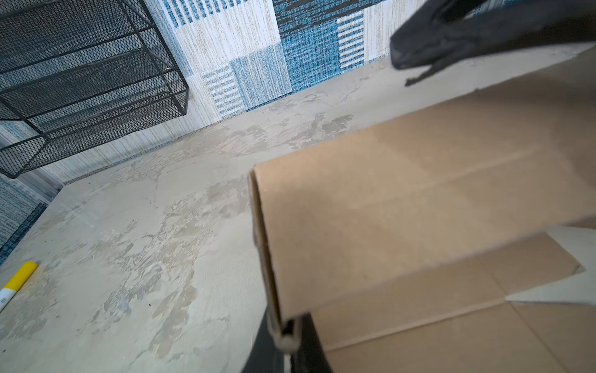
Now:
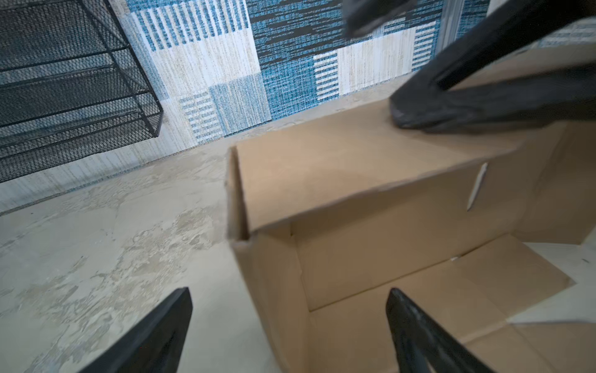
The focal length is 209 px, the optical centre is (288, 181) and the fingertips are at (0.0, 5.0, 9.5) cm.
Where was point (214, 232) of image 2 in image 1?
[239, 203]
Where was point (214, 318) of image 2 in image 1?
[241, 272]
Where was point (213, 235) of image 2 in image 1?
[238, 206]
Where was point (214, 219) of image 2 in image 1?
[239, 192]
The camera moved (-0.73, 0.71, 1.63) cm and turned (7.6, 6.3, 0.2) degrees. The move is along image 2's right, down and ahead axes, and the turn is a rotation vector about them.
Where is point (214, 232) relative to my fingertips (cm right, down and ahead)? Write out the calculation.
In image 1: (239, 203)
Lens distortion: small
With the camera's turn undone = (239, 203) rotated by (-7.6, -6.3, -0.2) degrees = (213, 233)
Disparity in x = 213 - 214 = -1 px, too small to triangulate
Depth ≈ 26.2 cm
Right of the camera ≈ -9.3 cm
Down from the camera ≈ 6.0 cm
From the fingertips = (right, down, depth) - fingertips = (-9.3, 6.0, 26.2) - (0.0, 5.0, 9.5) = (-9.3, 1.0, 16.7) cm
Would the fingertips close on that exact spot? no
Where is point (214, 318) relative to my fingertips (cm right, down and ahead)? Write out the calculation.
In image 1: (241, 272)
Lens distortion: small
With the camera's turn undone = (241, 272) rotated by (-7.6, -6.3, -0.2) degrees = (212, 311)
Disparity in y = 311 - 318 = -7 px, too small to triangulate
Depth ≈ 18.1 cm
Right of the camera ≈ -6.4 cm
Down from the camera ≈ 11.1 cm
From the fingertips = (right, down, depth) - fingertips = (-6.4, 11.1, 18.1) - (0.0, 5.0, 9.5) = (-6.4, 6.1, 8.6) cm
Would the fingertips close on that exact spot? no
